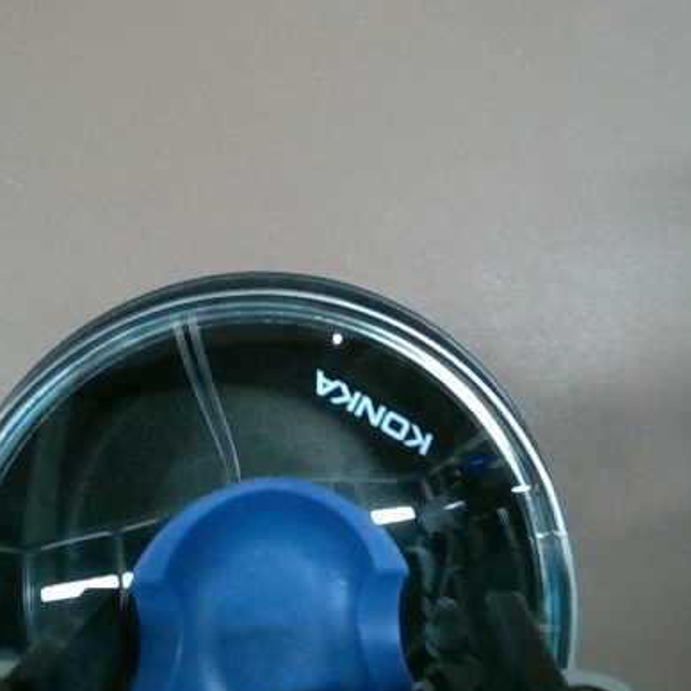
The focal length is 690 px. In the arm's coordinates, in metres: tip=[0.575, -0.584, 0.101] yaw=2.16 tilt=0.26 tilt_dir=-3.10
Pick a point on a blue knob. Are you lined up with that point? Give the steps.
Blue knob: at (269, 627)
Where the gripper would land: (302, 637)
Error right in the image ≈ -0.008 m
Error up in the image ≈ 0.009 m
Image right, in the arm's axes = (cos(yaw), sin(yaw)) = (cos(2.16), sin(2.16)) = (-0.556, 0.831)
Image up, in the arm's axes = (-sin(yaw), cos(yaw)) = (-0.831, -0.556)
Move = error right × image right + error up × image up = -0.008 × (-0.556, 0.831) + 0.009 × (-0.831, -0.556) = (-0.003, -0.012) m
New position = tip + move = (0.575, -0.584) + (-0.003, -0.012) = (0.572, -0.596) m
Distance to move = √((-0.003)² + (-0.012)²) = 0.012 m
Lined up (within 0.02 m)? 0.012 < 0.02, so yes
